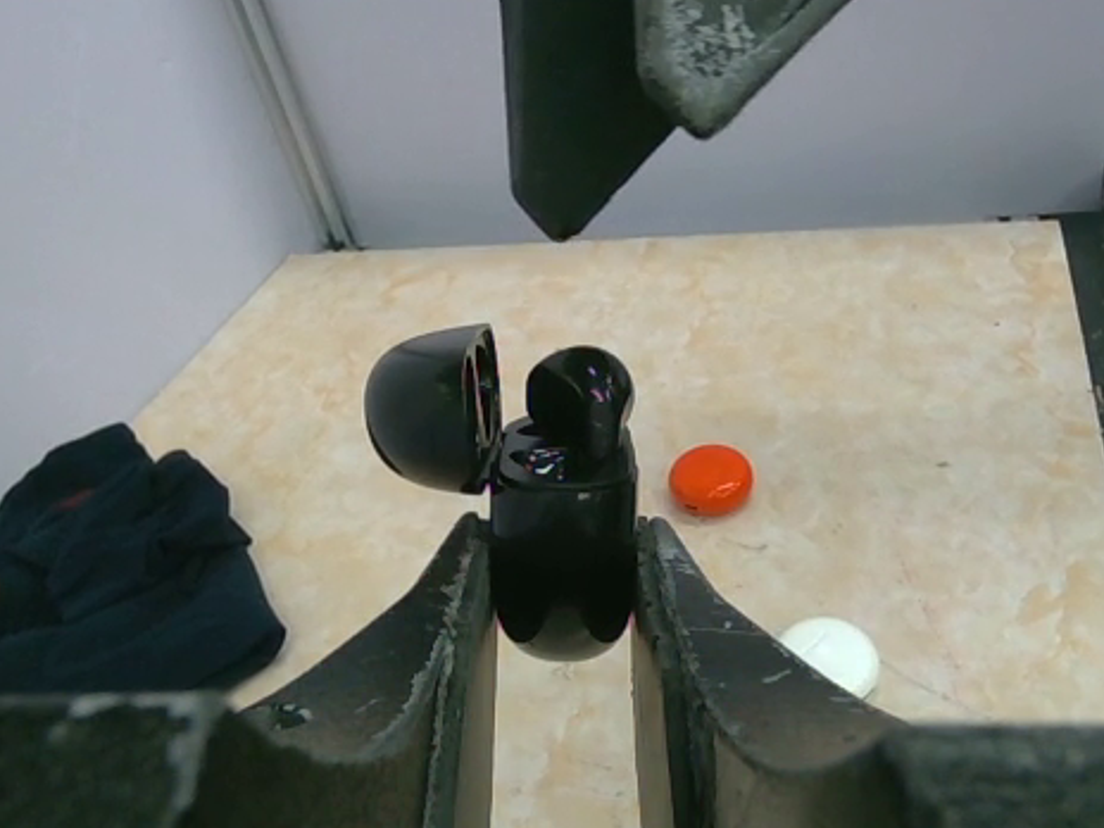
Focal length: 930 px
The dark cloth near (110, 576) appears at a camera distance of 0.534m.
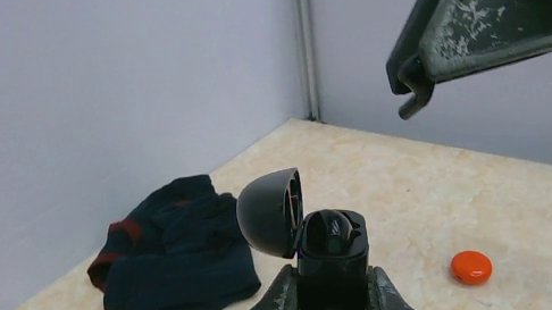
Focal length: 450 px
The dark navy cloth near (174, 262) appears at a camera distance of 0.536m.
